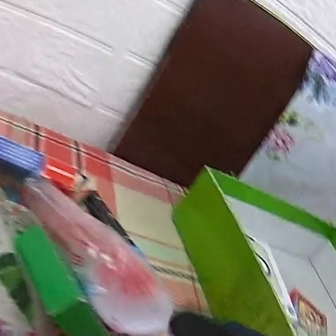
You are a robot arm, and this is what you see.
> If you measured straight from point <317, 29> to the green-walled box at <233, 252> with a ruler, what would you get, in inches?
12.0
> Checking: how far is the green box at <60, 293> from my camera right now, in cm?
19.3
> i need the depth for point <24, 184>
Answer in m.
0.267
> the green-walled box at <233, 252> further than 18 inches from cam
Nope.
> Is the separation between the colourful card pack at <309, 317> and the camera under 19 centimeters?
Nope.
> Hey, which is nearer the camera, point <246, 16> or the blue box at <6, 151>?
blue box at <6, 151>
